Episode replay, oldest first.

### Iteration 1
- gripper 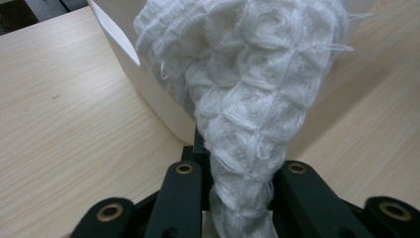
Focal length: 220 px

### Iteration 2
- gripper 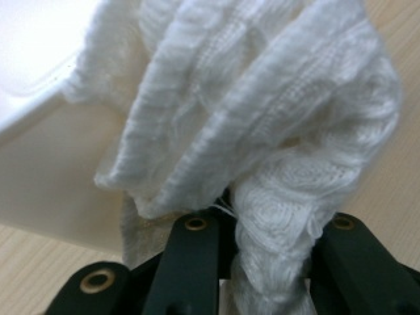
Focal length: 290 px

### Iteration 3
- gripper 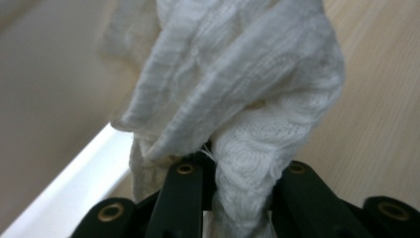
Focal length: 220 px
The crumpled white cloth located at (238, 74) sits 6.0 cm from the camera.
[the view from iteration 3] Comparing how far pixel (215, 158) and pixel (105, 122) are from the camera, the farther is pixel (105, 122).
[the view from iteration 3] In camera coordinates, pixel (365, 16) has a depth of 20.4 cm.
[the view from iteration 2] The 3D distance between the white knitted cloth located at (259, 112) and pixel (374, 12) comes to 25.6 cm.
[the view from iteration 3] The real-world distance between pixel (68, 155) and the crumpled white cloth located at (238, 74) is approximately 19.0 cm.
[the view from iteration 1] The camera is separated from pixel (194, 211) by 5.5 cm.
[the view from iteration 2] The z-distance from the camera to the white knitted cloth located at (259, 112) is 6.0 cm.
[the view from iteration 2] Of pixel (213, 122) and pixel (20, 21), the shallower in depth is pixel (213, 122).
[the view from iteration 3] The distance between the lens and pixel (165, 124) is 7.6 cm.
